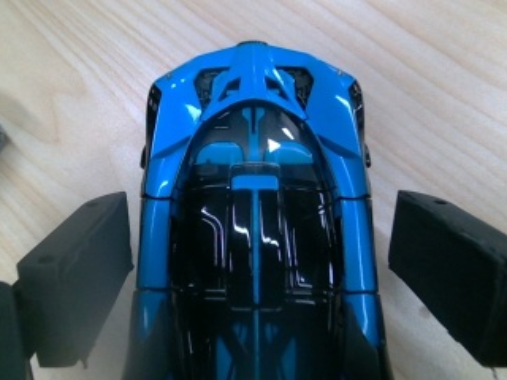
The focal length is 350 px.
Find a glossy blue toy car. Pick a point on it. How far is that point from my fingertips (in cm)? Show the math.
Where the fingertips would meet: at (256, 209), depth ≈ 11.2 cm
Glossy blue toy car: at (255, 307), depth ≈ 6.7 cm
Ahead = object depth − fingertip depth = 6.7 − 11.2 = -4.5 cm
Right of the fingertips ≈ -0.4 cm
Down from the fingertips ≈ 1.6 cm
Straight-line distance = √(ahead² + right² + down²) = √((-4.5)² + (-0.4)² + 1.6²) = 4.8 cm
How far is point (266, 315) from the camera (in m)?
0.07
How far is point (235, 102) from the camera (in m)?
0.11
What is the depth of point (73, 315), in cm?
6.3
